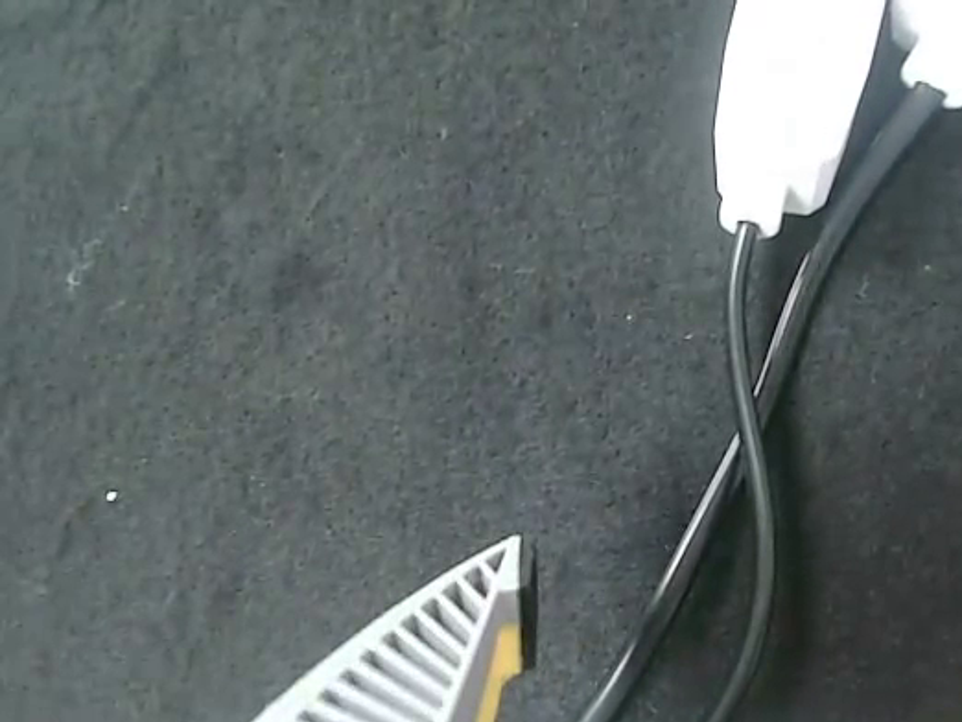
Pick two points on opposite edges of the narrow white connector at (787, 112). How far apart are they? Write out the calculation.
Actual size ≈ 2.0 cm
Opposite edges: (719, 103), (851, 122)
Apparent size = √((851 - 719)² + (122 - 103)²) = 133 px
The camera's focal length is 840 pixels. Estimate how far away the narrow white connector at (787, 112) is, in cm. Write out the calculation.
Depth = focal length · actual size / apparent size = 840 · 2.0 / 133 = 12.6 cm
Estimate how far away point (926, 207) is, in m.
0.145
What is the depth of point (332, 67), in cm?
18.2
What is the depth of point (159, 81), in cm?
19.3
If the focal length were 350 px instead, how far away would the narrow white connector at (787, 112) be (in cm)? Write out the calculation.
Depth = focal length · actual size / apparent size = 350 · 2.0 / 133 = 5.3 cm
